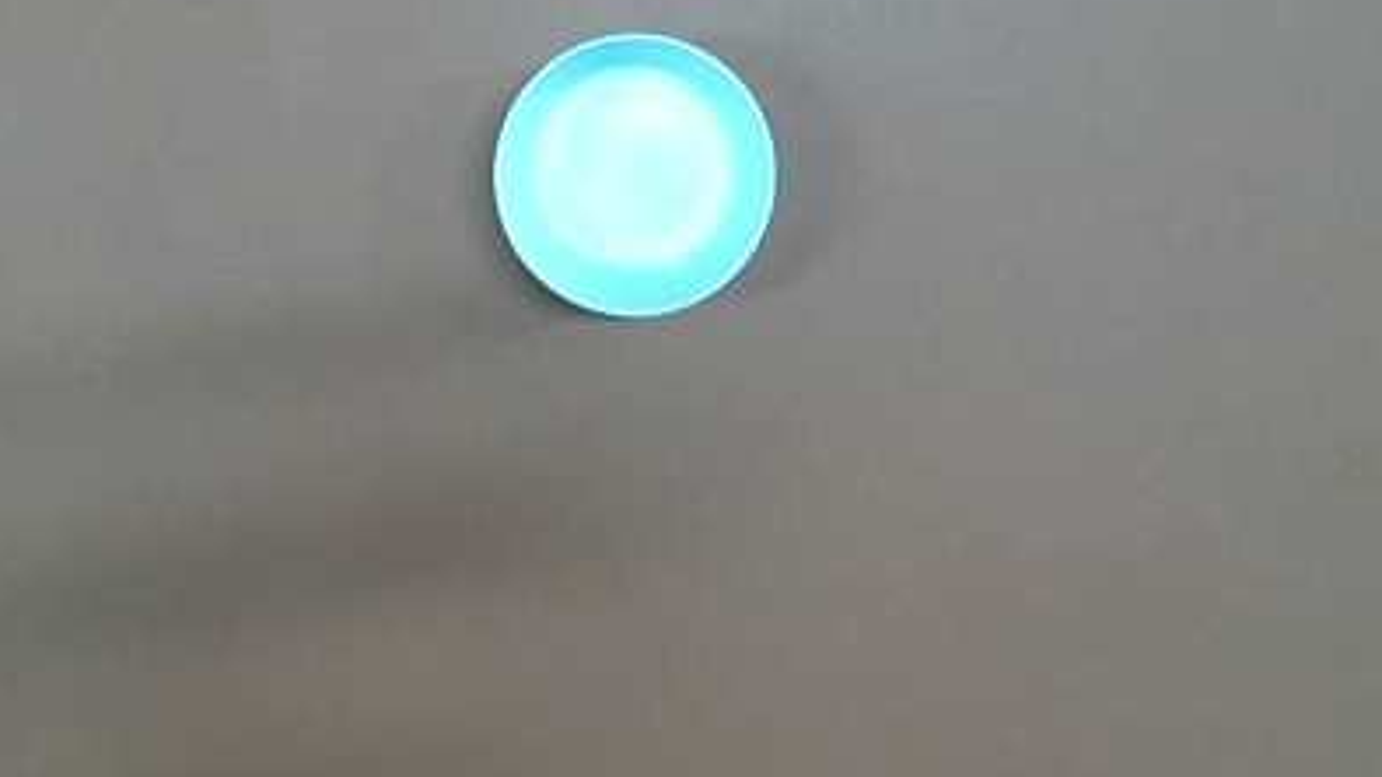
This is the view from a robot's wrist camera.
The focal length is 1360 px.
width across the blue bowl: 12.5 centimeters
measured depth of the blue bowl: 60.9 centimeters
